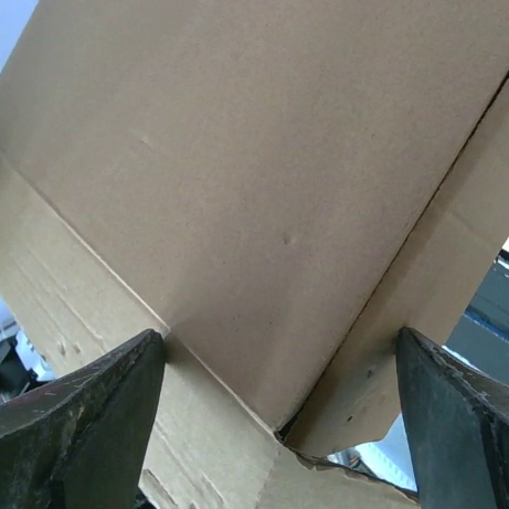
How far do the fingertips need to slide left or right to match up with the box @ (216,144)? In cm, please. Left 1.9 centimetres.
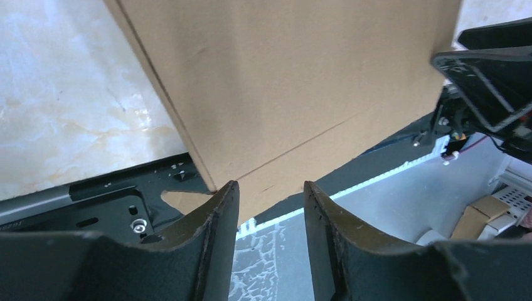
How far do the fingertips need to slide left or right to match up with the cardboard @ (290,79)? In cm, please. Right 1.4 centimetres.
